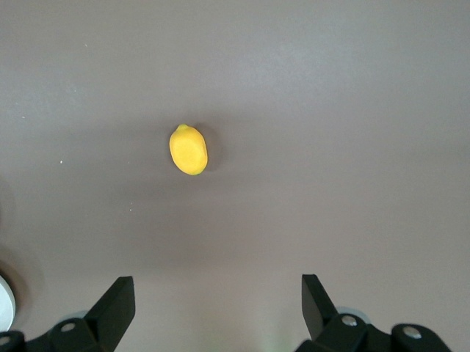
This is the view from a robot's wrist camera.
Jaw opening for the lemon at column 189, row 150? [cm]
6.2 centimeters

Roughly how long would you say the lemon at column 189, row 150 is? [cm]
9.1 centimeters

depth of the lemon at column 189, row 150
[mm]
478 millimeters

